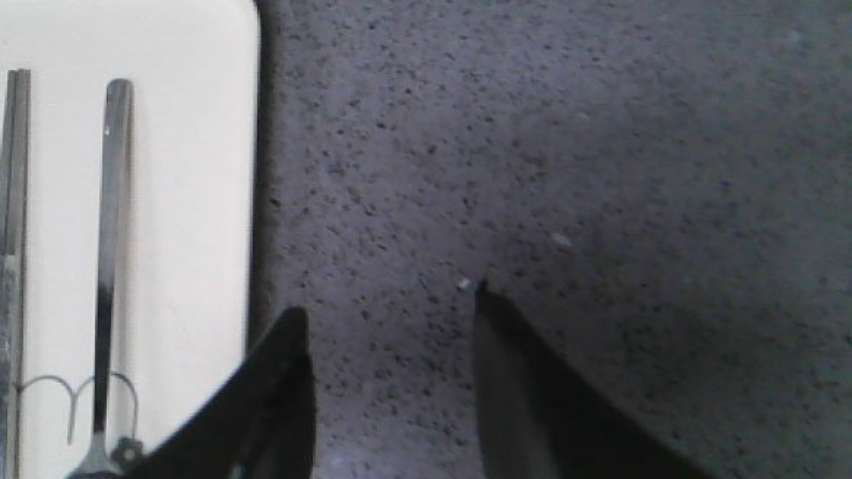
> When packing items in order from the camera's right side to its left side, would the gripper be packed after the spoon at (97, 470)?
no
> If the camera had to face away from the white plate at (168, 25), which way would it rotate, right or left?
right
